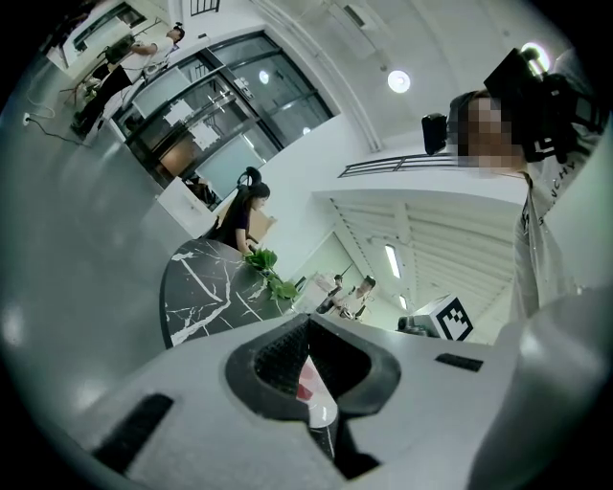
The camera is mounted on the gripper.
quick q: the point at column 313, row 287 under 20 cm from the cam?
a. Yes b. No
b
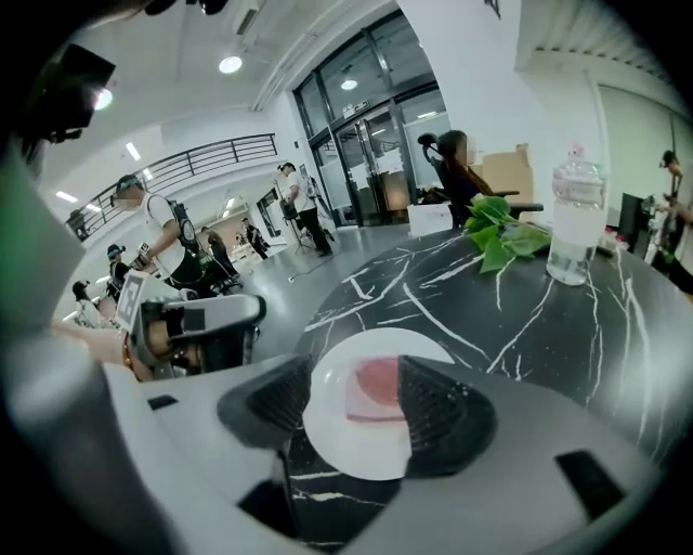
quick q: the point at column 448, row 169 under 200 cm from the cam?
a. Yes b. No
a
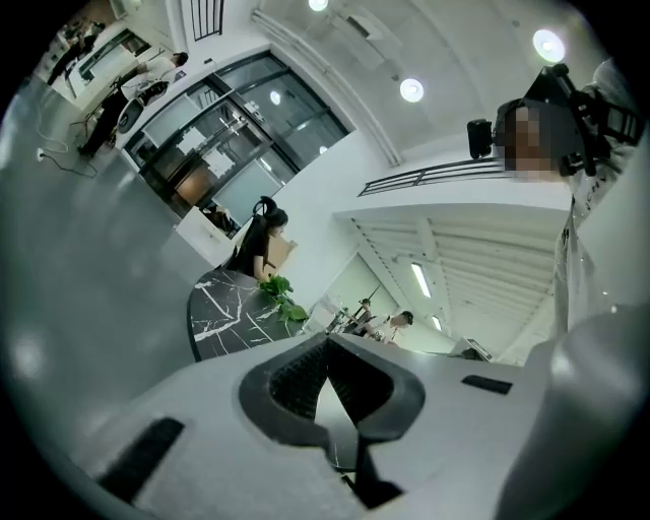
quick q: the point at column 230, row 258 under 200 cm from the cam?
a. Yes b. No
a
